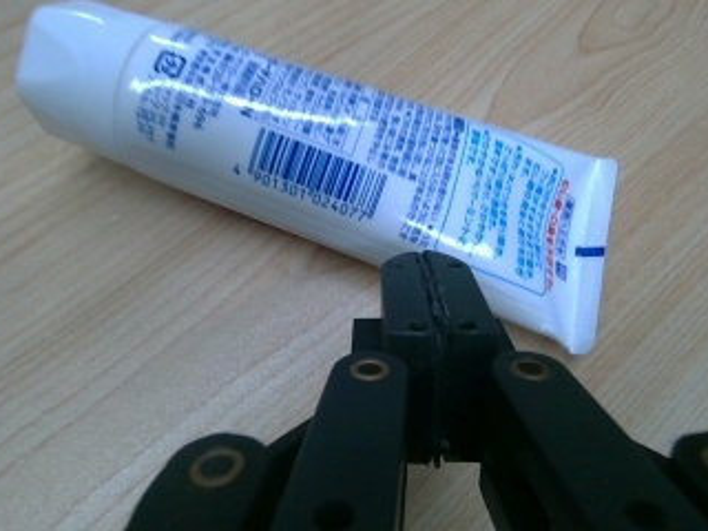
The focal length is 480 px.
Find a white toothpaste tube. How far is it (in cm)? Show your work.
Pixel: (381, 175)
Edge pixels: (17, 77), (602, 259)
Apparent size = sqrt((602 - 17)**2 + (259 - 77)**2) = 613 px
Real size ~ 15.3 cm
Depth = focal length * real size / apparent size = 480 * 15.3 / 613 = 12.0 cm
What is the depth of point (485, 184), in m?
0.124
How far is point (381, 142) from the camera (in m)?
0.117
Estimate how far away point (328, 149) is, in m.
0.114
